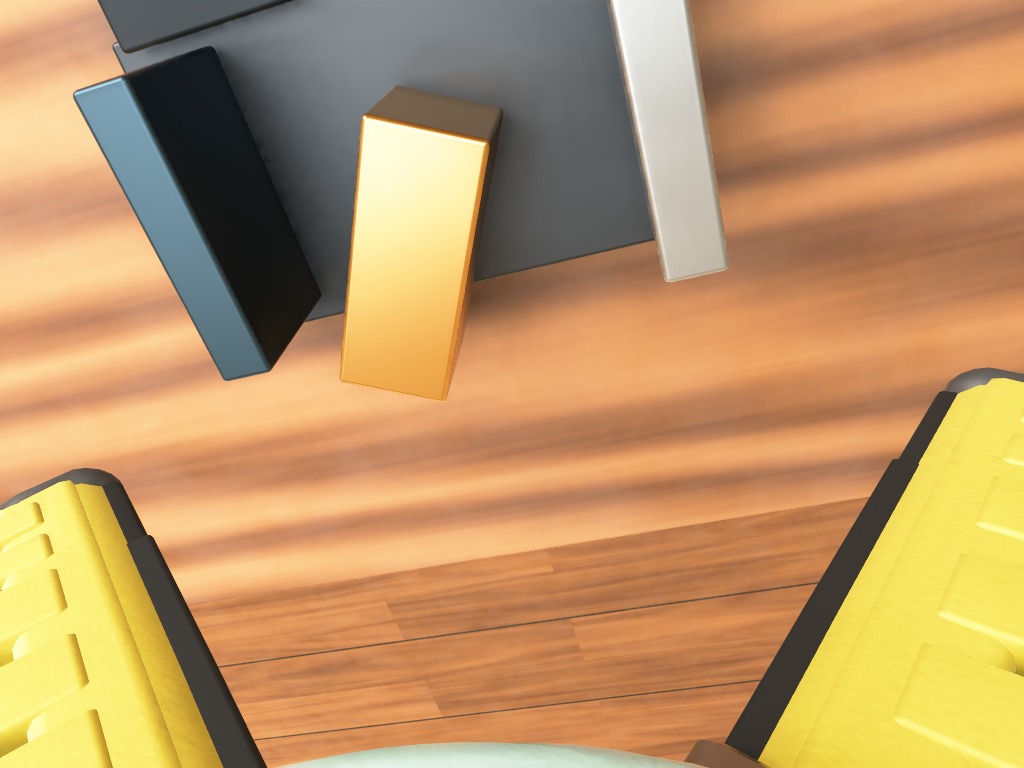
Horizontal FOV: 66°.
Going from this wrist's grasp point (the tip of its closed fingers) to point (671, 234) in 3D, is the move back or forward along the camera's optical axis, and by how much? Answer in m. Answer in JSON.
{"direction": "forward", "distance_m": 0.115}

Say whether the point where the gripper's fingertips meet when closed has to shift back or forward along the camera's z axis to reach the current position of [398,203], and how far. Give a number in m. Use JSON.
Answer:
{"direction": "forward", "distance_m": 0.131}

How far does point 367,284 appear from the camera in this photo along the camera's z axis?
26.3 centimetres

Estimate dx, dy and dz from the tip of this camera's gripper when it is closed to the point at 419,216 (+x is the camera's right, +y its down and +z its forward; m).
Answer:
(-0.031, -0.072, 0.133)

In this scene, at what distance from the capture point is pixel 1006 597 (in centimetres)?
6.8

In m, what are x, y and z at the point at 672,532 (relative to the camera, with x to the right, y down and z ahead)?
(0.278, 0.257, 1.352)

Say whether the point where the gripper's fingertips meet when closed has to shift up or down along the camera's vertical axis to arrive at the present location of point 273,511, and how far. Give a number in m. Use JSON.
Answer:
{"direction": "down", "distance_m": 0.049}

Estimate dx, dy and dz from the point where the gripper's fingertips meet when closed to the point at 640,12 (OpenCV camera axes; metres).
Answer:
(0.032, -0.114, 0.085)

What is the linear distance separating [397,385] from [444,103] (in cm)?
9.9

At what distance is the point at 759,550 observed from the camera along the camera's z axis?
1358 millimetres

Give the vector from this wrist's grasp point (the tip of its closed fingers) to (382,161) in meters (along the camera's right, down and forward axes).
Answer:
(-0.042, -0.087, 0.125)

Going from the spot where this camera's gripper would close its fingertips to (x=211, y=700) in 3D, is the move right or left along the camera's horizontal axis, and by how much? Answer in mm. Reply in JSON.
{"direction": "left", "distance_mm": 30}

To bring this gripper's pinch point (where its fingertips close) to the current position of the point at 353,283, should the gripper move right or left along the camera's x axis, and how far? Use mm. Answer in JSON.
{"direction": "left", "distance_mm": 55}

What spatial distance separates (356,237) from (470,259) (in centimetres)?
3.8

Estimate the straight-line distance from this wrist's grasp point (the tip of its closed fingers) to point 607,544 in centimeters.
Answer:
129.8

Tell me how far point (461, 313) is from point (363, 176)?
2.19 inches

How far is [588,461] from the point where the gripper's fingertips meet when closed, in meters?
0.26

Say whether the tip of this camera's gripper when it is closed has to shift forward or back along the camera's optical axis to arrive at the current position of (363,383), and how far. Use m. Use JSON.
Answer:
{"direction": "forward", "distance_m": 0.167}

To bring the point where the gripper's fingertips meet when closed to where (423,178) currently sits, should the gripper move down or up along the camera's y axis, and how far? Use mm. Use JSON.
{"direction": "up", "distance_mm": 82}

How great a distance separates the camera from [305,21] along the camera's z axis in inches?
10.59
